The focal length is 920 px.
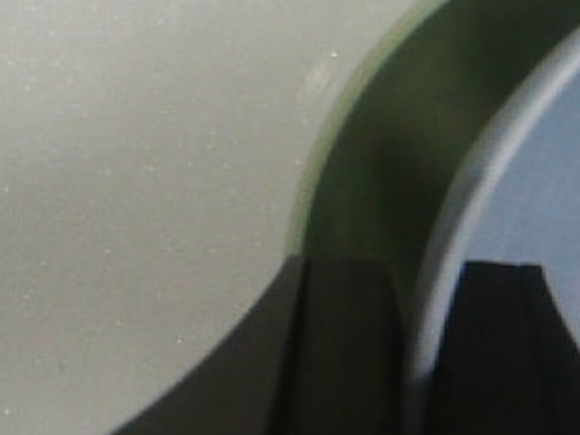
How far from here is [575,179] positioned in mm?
142

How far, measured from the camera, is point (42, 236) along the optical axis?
0.693 feet

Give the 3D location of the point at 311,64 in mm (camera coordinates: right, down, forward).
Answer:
(5, -34, 205)

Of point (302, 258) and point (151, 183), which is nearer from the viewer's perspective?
point (302, 258)

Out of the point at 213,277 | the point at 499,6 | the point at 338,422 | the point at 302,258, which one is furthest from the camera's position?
the point at 213,277

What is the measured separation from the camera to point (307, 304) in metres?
0.11

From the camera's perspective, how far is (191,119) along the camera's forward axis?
0.21 m

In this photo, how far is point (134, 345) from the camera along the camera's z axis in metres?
0.22

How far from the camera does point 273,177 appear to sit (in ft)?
0.69

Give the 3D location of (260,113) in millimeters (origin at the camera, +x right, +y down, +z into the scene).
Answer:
(-7, -23, 207)

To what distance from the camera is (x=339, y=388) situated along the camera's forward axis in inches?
3.61

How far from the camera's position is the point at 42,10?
203mm

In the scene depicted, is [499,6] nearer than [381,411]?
No

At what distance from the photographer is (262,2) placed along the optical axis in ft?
0.67

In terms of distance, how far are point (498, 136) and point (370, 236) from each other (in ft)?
0.23

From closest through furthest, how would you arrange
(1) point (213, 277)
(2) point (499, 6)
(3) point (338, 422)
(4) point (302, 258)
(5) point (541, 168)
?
1. (3) point (338, 422)
2. (4) point (302, 258)
3. (5) point (541, 168)
4. (2) point (499, 6)
5. (1) point (213, 277)

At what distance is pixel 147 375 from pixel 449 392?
0.450ft

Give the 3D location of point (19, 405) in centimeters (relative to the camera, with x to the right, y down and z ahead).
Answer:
(-5.8, 4.0, 21.8)

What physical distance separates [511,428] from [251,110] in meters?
0.13

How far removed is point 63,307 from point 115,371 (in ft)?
0.06

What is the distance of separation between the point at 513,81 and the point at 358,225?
0.143 ft

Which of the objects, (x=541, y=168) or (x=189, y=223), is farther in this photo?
(x=189, y=223)

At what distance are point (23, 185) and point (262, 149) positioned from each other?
5.1cm
